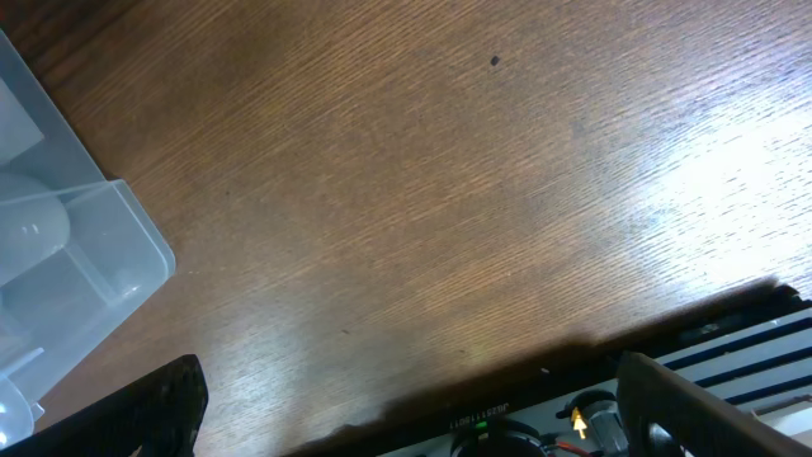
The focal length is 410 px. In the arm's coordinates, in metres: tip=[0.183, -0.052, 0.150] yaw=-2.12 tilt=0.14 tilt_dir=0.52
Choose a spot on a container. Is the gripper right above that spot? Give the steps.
Container: at (85, 253)
Where the gripper would land: (437, 190)
Offset right in the image ≈ -0.251 m
Offset up in the image ≈ -0.057 m
Image right, in the arm's axes = (cos(yaw), sin(yaw)) = (cos(-2.12), sin(-2.12)) = (-0.522, -0.853)
Image up, in the arm's axes = (-sin(yaw), cos(yaw)) = (0.853, -0.522)
Move = offset right × image right + offset up × image up = -0.251 × (-0.522, -0.853) + (-0.057) × (0.853, -0.522) = (0.082, 0.244) m
Target = tip + move = (0.183, -0.052) + (0.082, 0.244) = (0.265, 0.192) m
Distance to move = √(0.082² + 0.244²) = 0.257 m
Lined up (within 0.02 m)? 0.257 ≥ 0.02, so no
